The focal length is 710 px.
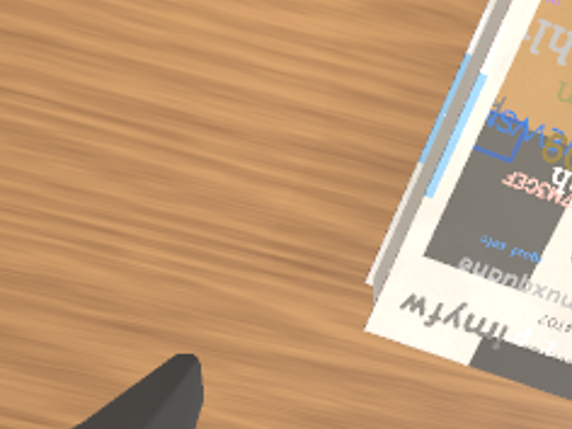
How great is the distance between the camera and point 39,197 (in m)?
0.187

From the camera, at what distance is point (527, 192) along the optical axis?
0.148 metres

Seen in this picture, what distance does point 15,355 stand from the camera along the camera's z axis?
0.206m

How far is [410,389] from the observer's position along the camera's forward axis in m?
0.198

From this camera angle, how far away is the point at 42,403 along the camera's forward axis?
21.2 centimetres

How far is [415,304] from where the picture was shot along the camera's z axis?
16.1 cm

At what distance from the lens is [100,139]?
179 mm
